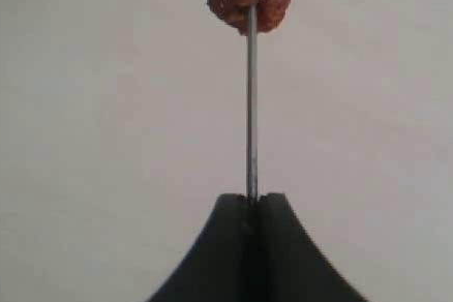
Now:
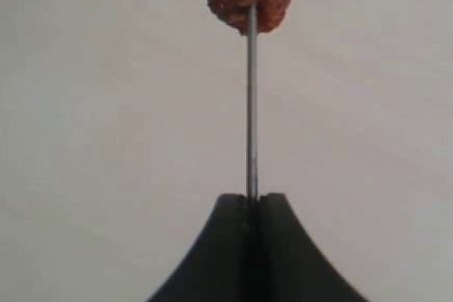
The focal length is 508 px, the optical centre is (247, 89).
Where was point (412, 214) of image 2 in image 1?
[423, 185]
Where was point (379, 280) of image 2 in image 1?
[389, 251]
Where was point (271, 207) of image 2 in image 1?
on the gripper
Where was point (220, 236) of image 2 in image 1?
on the gripper
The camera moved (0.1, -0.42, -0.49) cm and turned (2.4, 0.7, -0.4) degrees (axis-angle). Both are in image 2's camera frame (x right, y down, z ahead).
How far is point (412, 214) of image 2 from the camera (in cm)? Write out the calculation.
Match in image 1: (423, 185)
Lens distortion: small
With the camera's turn undone = (423, 185) rotated by (-2.4, -0.7, 0.4) degrees = (417, 208)
Disparity in y = 208 - 214 = -6 px, too small to triangulate
Estimated depth ≈ 25.1 cm
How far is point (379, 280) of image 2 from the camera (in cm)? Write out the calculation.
Match in image 1: (389, 251)
Lens distortion: small
With the camera's turn undone = (389, 251) rotated by (-2.4, -0.7, 0.4) degrees = (383, 275)
Disparity in y = 275 - 280 = -5 px, too small to triangulate
Estimated depth ≈ 25.3 cm
